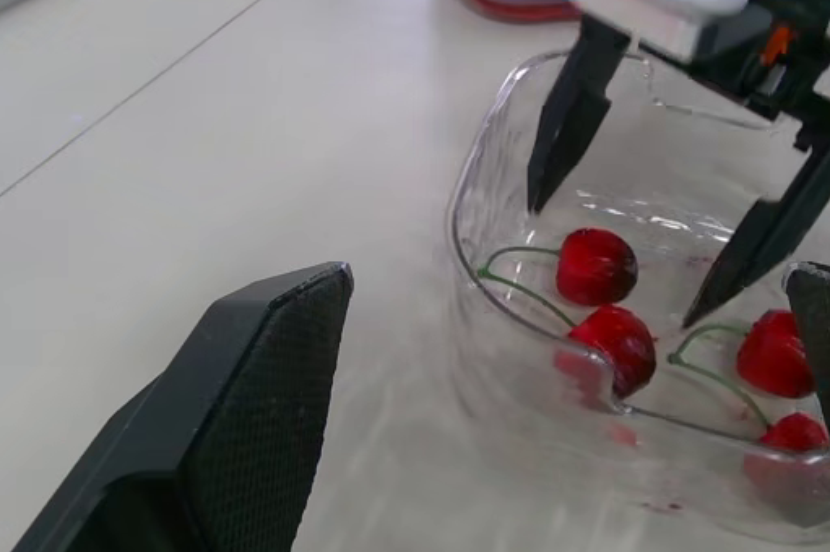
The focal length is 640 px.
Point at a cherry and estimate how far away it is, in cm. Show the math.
Location: (598, 260)
Edges: (557, 267), (635, 267)
Size in the image = 635 - 557 = 78 px
Real size ~ 2.9 cm
Distance = focal length * real size / size in the image = 640 * 2.9 / 78 = 23.8 cm
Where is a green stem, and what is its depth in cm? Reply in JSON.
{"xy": [674, 357], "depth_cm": 23.3}
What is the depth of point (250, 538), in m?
0.065
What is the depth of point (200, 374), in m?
0.064
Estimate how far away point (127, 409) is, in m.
0.062
